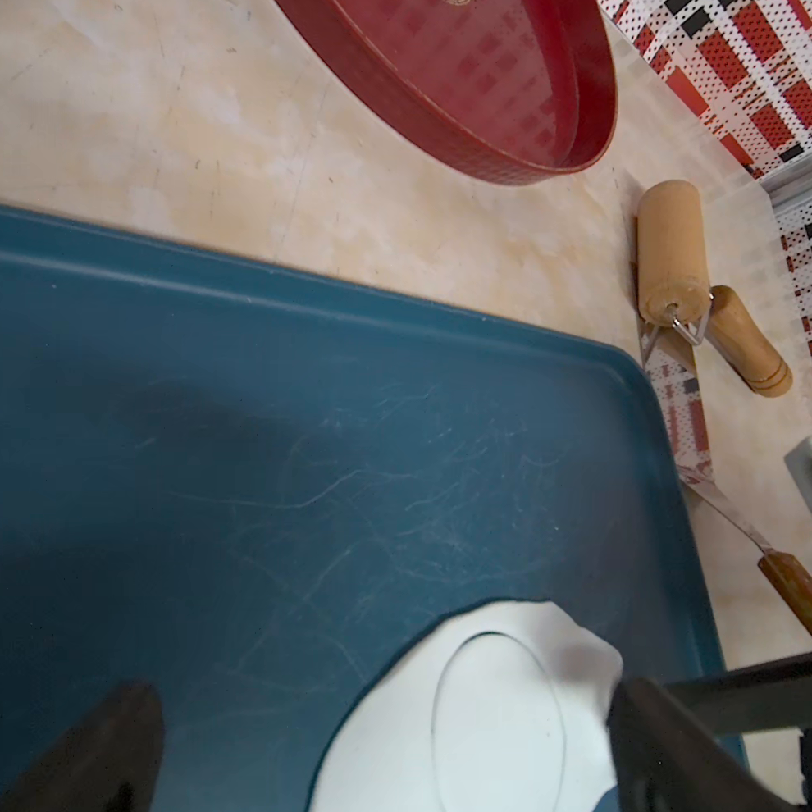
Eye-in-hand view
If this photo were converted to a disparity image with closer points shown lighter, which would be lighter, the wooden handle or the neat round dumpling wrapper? The neat round dumpling wrapper.
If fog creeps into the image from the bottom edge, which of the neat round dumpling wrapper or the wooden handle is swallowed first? The neat round dumpling wrapper.
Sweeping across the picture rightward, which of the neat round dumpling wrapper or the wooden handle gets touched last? The wooden handle.
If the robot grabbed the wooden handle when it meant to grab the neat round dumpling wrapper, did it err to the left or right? Right.
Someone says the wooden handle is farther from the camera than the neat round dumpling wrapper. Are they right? Yes.
